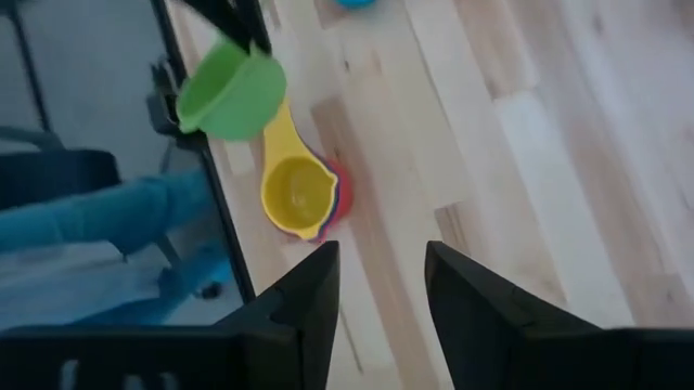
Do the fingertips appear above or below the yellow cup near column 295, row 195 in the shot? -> below
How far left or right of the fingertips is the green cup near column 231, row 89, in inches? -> left: 3.1 inches
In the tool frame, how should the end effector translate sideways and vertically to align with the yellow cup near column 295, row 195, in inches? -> left: 2.8 inches; down: 2.9 inches
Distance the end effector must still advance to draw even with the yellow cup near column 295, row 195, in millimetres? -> about 258 millimetres
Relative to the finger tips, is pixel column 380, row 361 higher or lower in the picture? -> lower
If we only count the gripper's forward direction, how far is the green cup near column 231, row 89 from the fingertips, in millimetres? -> about 113 millimetres
